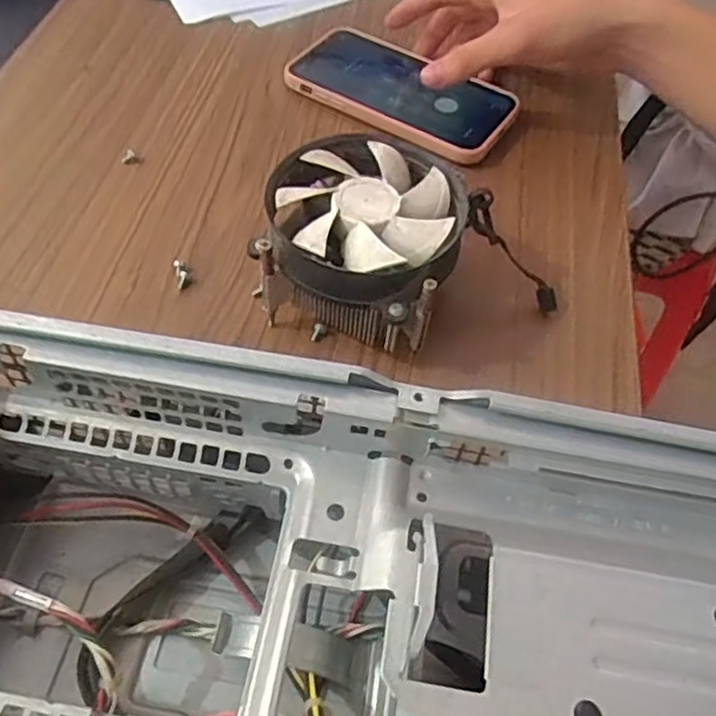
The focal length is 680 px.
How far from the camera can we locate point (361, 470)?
0.787 feet

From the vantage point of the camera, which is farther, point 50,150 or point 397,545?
point 50,150

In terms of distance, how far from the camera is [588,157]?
1.492 ft

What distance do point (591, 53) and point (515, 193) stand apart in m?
0.097

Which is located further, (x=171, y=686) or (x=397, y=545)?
(x=171, y=686)

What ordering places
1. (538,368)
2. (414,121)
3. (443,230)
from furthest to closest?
(414,121), (538,368), (443,230)

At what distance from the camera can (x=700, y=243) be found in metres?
0.762

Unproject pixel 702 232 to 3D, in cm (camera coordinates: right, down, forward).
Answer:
(38.2, -13.9, 75.0)

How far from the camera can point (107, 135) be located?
43.8cm

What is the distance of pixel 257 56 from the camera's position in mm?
500

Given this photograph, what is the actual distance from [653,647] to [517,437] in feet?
0.241

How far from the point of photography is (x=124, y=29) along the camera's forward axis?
0.509 meters

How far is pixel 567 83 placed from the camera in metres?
0.493

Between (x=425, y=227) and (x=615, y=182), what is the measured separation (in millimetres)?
198

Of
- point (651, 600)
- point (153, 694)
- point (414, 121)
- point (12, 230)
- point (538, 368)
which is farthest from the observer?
point (414, 121)

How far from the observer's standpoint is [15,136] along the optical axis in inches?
17.08

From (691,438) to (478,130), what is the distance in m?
0.297

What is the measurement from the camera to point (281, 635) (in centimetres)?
21.1

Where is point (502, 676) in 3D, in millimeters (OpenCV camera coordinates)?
(42, 92, 195)

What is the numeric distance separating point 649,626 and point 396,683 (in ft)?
0.263

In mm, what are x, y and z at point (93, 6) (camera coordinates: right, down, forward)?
(-206, -273, 527)

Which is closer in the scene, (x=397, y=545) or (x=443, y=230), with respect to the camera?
(x=397, y=545)

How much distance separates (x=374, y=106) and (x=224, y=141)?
0.103m
